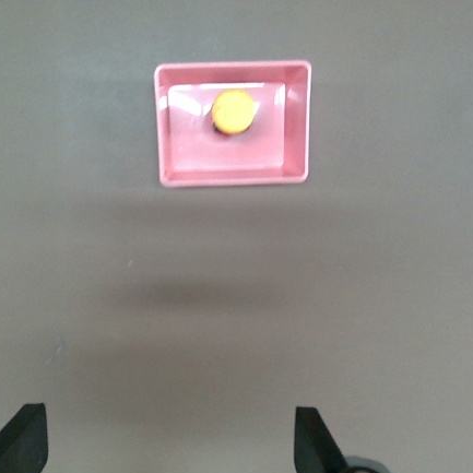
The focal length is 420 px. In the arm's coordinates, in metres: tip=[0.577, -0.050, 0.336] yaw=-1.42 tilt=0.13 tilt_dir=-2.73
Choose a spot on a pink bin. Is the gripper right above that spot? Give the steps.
Pink bin: pixel (269, 153)
Going straight down, the gripper lands at: (180, 244)
Error right in the image ≈ 0.101 m
Error up in the image ≈ 0.102 m
Image right, in the arm's axes = (cos(yaw), sin(yaw)) = (cos(-1.42), sin(-1.42)) = (0.150, -0.989)
Image up, in the arm's axes = (-sin(yaw), cos(yaw)) = (0.989, 0.150)
Move = error right · image right + error up · image up = 0.101 · (0.150, -0.989) + 0.102 · (0.989, 0.150) = (0.116, -0.085) m
Target = tip + move = (0.577, -0.050) + (0.116, -0.085) = (0.693, -0.135) m
Length of the move = √(0.116² + (-0.085)²) = 0.144 m
Lined up (within 0.02 m)? 0.144 ≥ 0.02, so no
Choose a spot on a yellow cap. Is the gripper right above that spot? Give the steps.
Yellow cap: pixel (233, 108)
Going straight down, the gripper lands at: (180, 244)
Error right in the image ≈ 0.054 m
Error up in the image ≈ 0.143 m
Image right, in the arm's axes = (cos(yaw), sin(yaw)) = (cos(-1.42), sin(-1.42)) = (0.150, -0.989)
Image up, in the arm's axes = (-sin(yaw), cos(yaw)) = (0.989, 0.150)
Move = error right · image right + error up · image up = 0.054 · (0.150, -0.989) + 0.143 · (0.989, 0.150) = (0.150, -0.032) m
Target = tip + move = (0.577, -0.050) + (0.150, -0.032) = (0.727, -0.082) m
Length of the move = √(0.150² + (-0.032)²) = 0.153 m
Lined up (within 0.02 m)? 0.153 ≥ 0.02, so no
